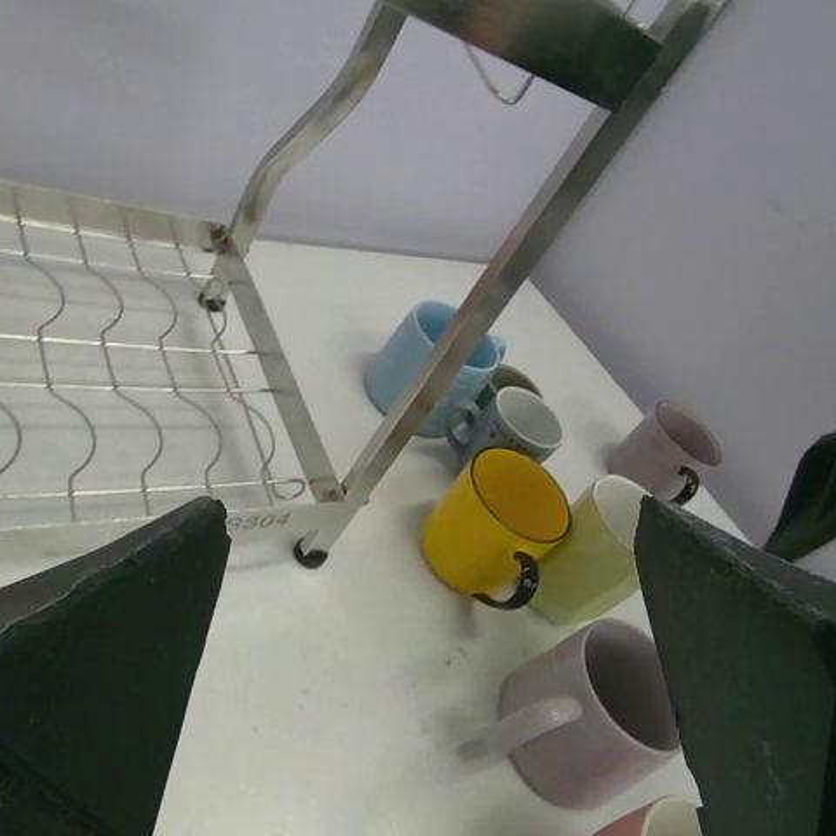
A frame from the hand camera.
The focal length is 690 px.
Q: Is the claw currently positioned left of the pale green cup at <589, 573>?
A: Yes
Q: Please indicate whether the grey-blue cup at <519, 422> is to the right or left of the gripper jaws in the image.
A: Right
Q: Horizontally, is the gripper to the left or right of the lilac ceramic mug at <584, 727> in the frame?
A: Left
